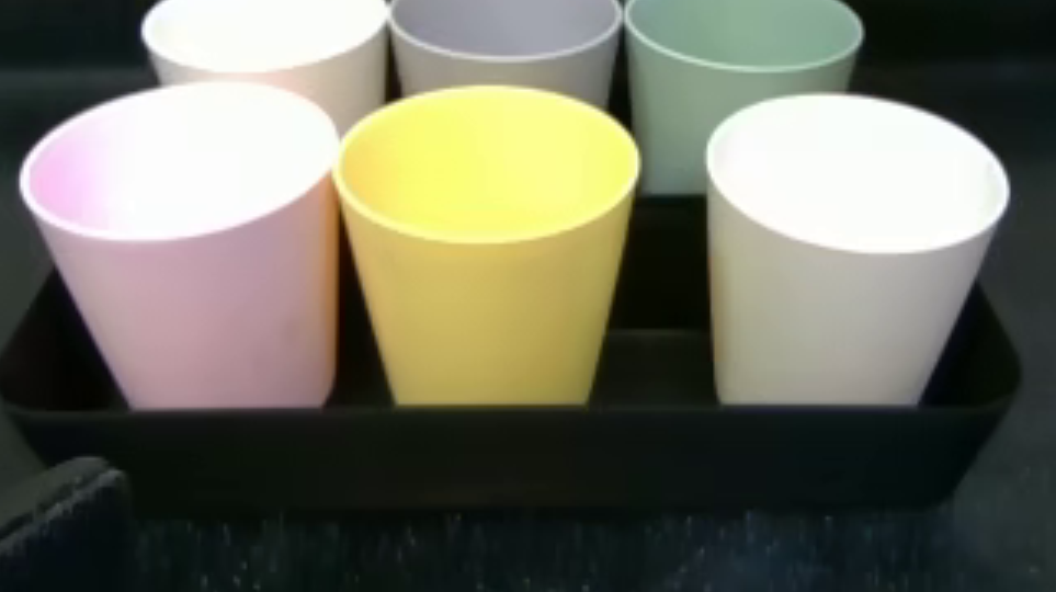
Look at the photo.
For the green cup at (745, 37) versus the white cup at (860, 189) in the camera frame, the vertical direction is up.
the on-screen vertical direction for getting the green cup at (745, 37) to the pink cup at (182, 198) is down
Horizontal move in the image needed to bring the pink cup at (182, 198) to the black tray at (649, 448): right.
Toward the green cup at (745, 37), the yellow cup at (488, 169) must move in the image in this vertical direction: up.
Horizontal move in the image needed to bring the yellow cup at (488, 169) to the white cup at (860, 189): right.
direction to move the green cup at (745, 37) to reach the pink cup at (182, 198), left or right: left
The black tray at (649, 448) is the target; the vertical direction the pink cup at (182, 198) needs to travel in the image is down.
